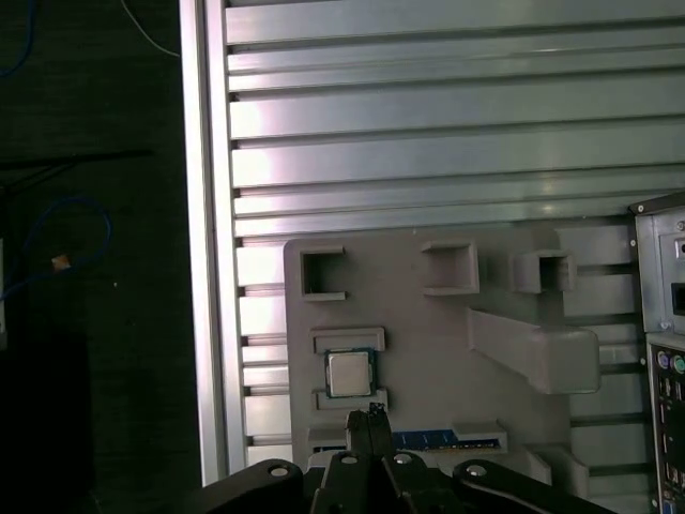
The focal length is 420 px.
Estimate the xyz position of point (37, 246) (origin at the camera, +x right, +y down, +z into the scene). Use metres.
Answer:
(-0.885, -0.045, 1.215)

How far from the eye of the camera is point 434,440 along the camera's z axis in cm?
31.5

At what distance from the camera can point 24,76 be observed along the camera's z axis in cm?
123.8

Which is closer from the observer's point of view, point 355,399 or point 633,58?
point 355,399

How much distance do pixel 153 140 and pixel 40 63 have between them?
41.8cm

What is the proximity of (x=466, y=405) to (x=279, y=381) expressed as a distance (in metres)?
0.148

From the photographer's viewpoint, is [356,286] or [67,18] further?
[67,18]

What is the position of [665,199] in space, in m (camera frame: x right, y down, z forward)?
(0.229, -0.044, 0.298)

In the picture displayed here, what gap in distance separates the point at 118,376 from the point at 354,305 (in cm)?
112.2

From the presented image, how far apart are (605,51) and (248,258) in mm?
338

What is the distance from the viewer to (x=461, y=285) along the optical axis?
0.319 meters

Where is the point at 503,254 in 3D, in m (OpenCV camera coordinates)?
(0.127, -0.006, 0.334)

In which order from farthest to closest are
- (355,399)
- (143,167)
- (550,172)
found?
(143,167) → (550,172) → (355,399)

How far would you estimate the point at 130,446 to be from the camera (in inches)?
46.98

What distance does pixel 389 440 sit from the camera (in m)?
0.131

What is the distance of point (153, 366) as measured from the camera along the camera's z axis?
119.9cm

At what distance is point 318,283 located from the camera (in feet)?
1.098

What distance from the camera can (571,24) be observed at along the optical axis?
1.132ft

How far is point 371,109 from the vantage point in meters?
0.345

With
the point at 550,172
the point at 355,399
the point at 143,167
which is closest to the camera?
the point at 355,399

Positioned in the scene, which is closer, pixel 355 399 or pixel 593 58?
pixel 355 399

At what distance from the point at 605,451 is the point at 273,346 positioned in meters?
0.278

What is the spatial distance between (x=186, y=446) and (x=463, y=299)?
1.126m
